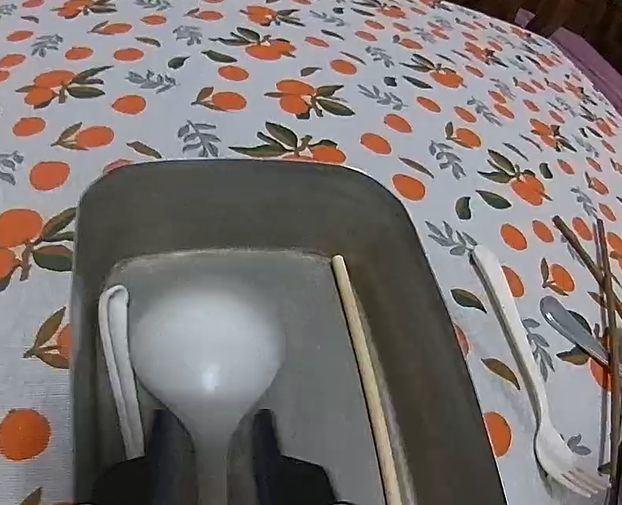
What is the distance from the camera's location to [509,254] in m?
0.280

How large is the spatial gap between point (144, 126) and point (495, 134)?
10.80 inches

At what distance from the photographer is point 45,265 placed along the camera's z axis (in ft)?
0.620

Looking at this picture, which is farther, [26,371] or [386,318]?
[386,318]

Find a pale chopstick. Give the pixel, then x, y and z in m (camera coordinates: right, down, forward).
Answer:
(364,376), at (0.023, 0.050, 0.194)

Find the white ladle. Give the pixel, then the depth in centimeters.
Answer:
[207, 351], 15.6 centimeters

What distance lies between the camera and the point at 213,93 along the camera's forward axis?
0.983 feet

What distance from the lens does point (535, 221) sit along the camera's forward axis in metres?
0.312

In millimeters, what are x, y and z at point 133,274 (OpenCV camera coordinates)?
(-75, 9, 194)

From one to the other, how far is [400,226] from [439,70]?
0.294m

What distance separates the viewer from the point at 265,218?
20.7cm

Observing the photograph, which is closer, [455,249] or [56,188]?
[56,188]

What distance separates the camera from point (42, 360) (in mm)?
162

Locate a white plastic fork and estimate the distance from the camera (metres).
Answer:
[543,410], 0.212 metres

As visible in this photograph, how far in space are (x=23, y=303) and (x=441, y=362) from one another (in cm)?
16.8

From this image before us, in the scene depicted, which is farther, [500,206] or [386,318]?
[500,206]

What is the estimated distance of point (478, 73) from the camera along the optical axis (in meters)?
0.451

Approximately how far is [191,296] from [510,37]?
63.0cm

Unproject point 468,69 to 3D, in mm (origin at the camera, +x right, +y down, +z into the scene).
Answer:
(165, -186, 448)

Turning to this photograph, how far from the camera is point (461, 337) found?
0.229m

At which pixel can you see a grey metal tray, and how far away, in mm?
(239, 194), 194 mm
